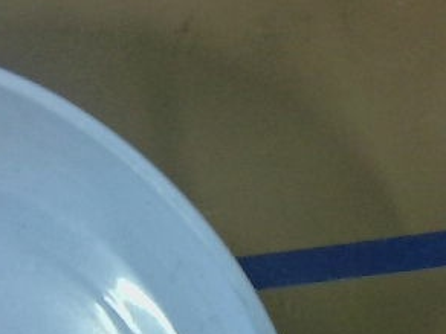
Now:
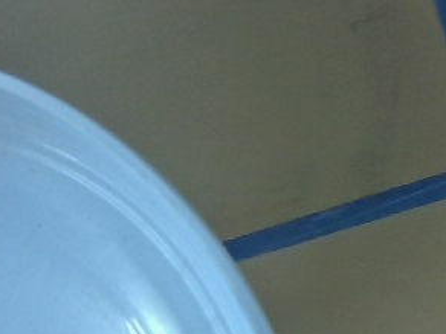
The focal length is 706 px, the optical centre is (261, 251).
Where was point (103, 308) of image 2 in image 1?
moved
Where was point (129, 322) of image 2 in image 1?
moved
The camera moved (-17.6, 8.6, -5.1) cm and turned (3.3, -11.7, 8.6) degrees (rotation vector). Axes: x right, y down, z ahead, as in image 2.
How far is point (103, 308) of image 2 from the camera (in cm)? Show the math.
In image 1: it moved, so can't triangulate
Depth by eye ≈ 15.0 cm
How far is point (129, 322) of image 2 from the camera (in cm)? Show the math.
In image 1: it moved, so can't triangulate
Depth by eye ≈ 14.9 cm
